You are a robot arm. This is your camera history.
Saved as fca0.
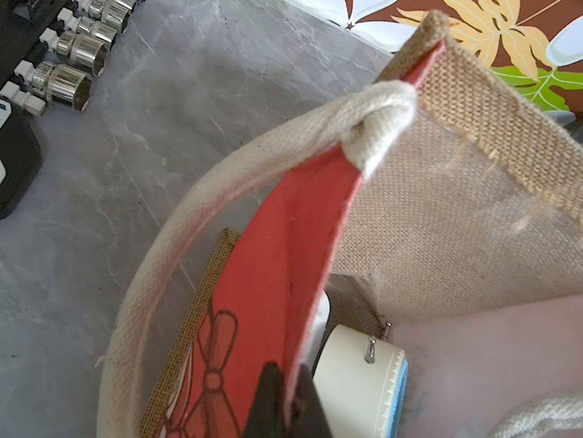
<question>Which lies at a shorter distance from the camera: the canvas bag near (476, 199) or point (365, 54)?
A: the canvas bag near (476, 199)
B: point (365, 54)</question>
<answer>A</answer>
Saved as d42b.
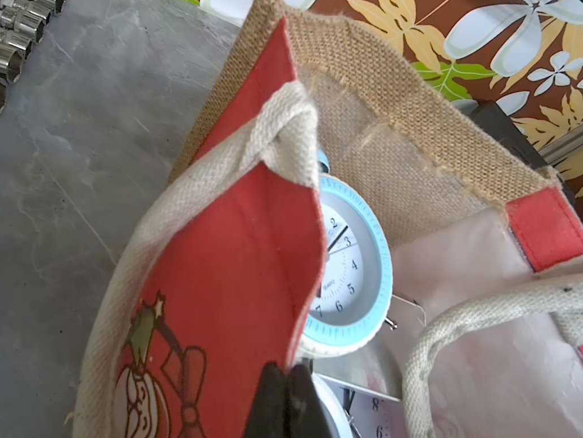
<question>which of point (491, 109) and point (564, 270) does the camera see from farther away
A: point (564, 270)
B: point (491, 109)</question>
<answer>B</answer>
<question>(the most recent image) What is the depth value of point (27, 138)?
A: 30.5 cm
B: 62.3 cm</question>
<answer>A</answer>
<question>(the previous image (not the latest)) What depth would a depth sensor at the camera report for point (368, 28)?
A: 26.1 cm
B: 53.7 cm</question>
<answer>B</answer>
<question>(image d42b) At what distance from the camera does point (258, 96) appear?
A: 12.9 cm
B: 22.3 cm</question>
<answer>A</answer>
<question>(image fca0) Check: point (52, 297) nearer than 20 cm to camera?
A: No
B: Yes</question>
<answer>A</answer>
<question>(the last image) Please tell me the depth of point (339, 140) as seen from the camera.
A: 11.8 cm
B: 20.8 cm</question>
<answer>B</answer>
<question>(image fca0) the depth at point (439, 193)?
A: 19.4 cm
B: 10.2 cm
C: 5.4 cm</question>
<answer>A</answer>
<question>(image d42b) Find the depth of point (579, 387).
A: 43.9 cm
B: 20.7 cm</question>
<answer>B</answer>
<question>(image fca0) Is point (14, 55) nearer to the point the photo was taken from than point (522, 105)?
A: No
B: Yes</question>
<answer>A</answer>
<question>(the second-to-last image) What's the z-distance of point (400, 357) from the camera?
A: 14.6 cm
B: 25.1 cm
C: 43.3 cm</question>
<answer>B</answer>
